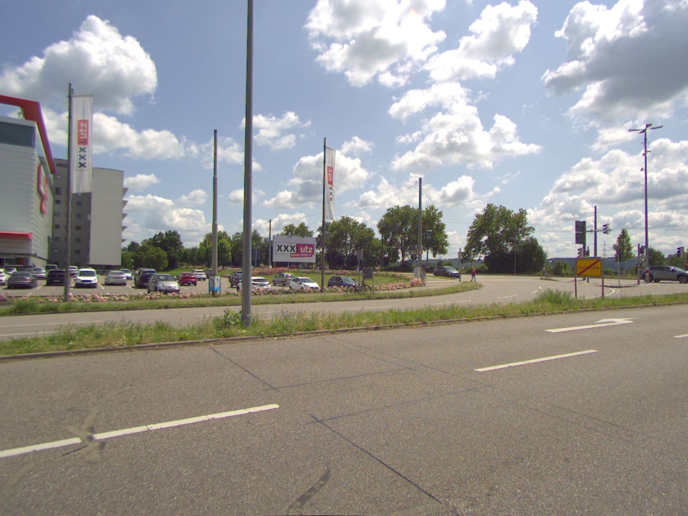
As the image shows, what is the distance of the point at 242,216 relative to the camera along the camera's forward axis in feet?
28.6

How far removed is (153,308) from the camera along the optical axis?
54.6ft

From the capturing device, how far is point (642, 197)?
4208 cm

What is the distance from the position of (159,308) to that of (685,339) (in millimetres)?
16239

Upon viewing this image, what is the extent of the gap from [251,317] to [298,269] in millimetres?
66771

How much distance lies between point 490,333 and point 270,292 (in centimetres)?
1619

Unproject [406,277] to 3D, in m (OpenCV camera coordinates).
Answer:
(5.76, 1.80, 40.01)

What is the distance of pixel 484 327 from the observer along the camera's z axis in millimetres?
9431

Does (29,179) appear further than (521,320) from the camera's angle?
Yes

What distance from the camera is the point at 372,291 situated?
26.3 m

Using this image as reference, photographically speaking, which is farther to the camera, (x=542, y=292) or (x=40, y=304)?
(x=40, y=304)

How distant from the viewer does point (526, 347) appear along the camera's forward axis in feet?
24.4

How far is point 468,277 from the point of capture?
4044cm

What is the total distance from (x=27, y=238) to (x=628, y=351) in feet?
273

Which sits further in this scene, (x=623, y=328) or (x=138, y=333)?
(x=623, y=328)

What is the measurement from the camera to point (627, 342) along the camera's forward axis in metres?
8.06

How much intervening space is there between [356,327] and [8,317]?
1193 centimetres

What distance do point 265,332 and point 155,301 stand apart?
44.1 ft

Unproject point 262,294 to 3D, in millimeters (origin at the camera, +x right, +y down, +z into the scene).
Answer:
(-4479, 1914, 22782)

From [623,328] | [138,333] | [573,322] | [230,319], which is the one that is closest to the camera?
[138,333]

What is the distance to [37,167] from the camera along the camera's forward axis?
241 ft

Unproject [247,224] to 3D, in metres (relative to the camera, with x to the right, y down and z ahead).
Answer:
(-2.01, -0.68, 8.71)

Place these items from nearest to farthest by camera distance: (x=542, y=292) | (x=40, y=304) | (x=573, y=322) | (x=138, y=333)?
(x=138, y=333) → (x=573, y=322) → (x=542, y=292) → (x=40, y=304)
